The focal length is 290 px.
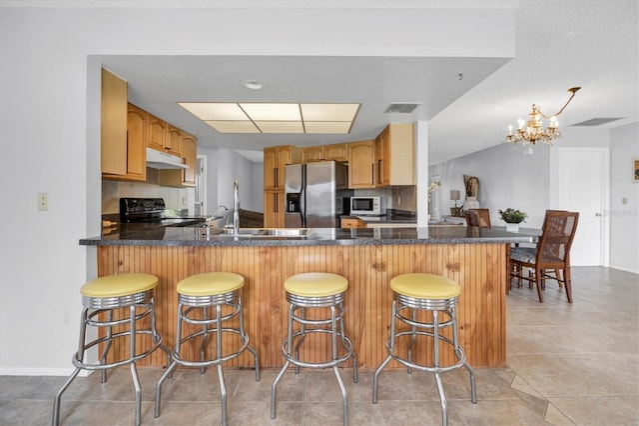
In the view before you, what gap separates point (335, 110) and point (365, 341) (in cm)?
226

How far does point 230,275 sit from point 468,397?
1546 mm

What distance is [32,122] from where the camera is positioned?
1.88m

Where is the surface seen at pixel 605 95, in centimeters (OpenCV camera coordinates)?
(319, -131, 325)

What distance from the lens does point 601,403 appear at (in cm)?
163

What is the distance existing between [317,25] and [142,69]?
130 centimetres

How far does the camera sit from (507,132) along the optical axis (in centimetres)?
496

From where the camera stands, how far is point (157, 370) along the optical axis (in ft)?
6.38

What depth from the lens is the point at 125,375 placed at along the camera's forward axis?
6.18ft

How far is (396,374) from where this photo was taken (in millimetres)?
1896

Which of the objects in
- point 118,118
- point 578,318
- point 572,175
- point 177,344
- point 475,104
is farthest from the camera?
point 572,175

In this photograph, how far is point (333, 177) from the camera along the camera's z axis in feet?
15.0

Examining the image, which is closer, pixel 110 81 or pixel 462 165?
pixel 110 81

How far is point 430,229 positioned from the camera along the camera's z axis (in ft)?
7.58

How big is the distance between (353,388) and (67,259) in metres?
1.99

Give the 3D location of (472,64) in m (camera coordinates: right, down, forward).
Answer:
(1.05, -1.01, 1.99)

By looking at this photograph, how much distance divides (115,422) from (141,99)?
253 centimetres

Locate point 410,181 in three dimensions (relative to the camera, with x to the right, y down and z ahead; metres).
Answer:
(1.14, -0.39, 3.63)

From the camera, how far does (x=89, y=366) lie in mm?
1474

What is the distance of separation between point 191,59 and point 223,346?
1930 millimetres

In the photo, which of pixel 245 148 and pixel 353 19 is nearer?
pixel 353 19

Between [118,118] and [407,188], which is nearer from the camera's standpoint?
[118,118]

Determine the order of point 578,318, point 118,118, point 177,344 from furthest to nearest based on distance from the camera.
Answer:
1. point 578,318
2. point 118,118
3. point 177,344
